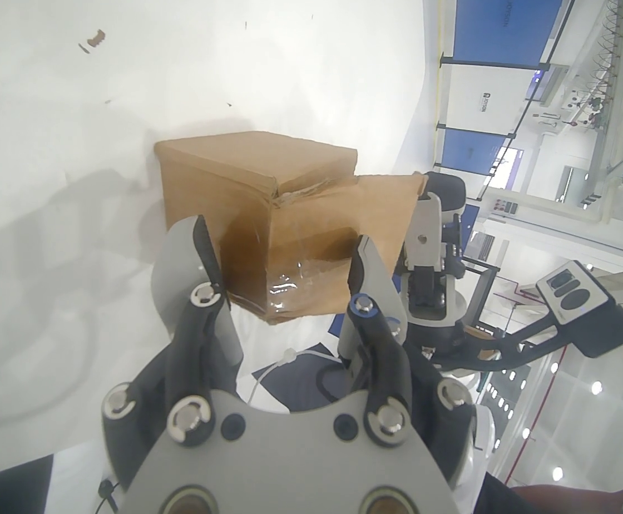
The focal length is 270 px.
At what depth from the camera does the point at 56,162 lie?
0.315 ft

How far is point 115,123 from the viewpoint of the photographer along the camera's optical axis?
110 mm

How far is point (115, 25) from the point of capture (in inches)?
3.72

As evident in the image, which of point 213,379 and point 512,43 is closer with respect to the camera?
point 213,379

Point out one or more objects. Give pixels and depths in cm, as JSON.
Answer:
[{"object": "brown scrap", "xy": [97, 38], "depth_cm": 9.1}]

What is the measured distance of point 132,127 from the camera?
0.116 metres

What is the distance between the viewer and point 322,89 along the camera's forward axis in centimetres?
24.4

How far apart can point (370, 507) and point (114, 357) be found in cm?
16.6

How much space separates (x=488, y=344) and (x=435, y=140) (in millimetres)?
5263

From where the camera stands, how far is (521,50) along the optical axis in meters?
2.577

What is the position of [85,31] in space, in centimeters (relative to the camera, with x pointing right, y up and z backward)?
(-8.9, 8.8, -8.7)

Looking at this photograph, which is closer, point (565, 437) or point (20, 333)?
point (20, 333)

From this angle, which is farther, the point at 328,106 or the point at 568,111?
the point at 568,111

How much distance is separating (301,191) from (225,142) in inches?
2.68

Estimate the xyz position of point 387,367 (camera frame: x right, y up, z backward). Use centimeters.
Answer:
(2.1, -3.0, -7.5)

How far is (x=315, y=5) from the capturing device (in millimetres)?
192

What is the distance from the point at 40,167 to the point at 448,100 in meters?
4.678

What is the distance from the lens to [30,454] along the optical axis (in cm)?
12.4
